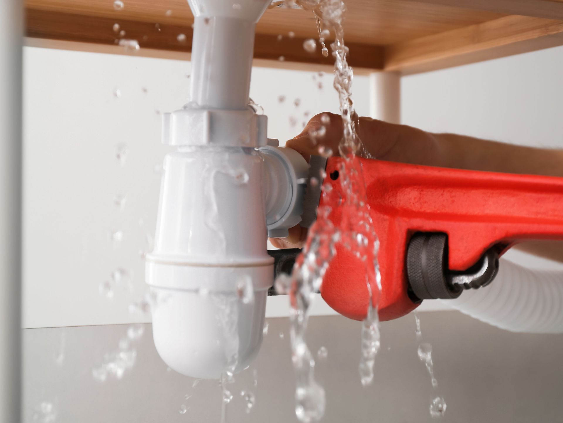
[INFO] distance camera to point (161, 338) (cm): 46
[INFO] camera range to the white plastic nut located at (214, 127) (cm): 45
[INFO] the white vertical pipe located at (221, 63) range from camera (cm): 45
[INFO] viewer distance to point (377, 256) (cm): 51
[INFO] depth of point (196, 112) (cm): 45
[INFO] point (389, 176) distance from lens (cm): 51
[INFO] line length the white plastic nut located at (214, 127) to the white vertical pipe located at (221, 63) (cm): 3
